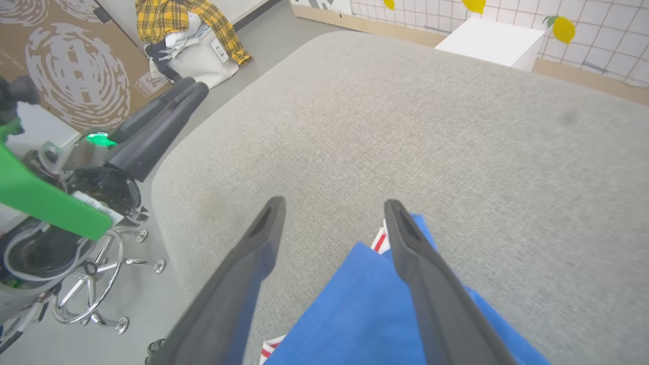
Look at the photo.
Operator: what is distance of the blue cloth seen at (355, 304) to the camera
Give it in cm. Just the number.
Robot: 19.4
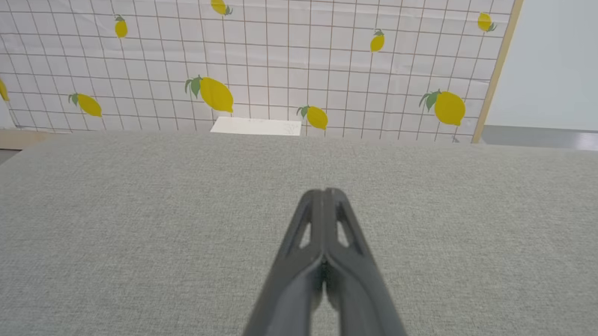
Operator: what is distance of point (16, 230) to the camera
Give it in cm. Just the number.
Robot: 29.6
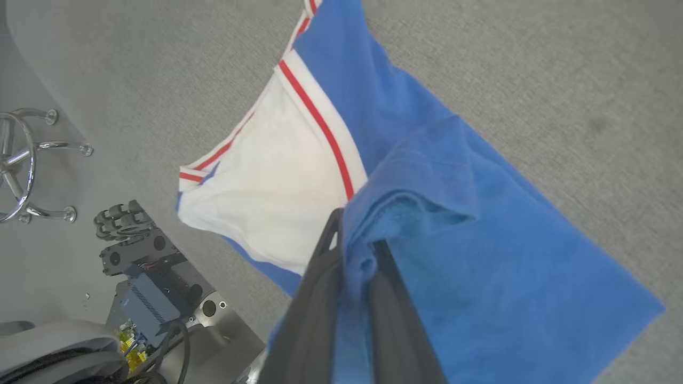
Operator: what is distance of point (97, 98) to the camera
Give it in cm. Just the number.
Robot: 22.8
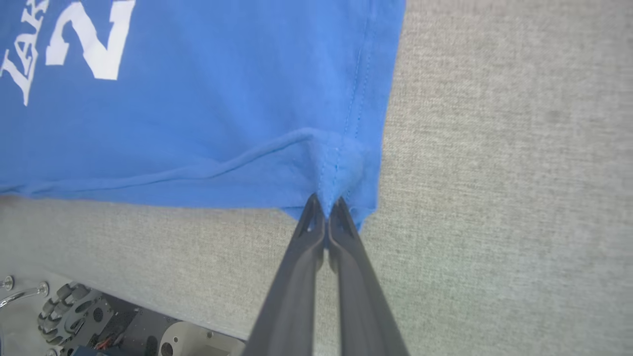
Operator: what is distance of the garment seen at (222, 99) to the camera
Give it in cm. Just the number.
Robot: 13.6
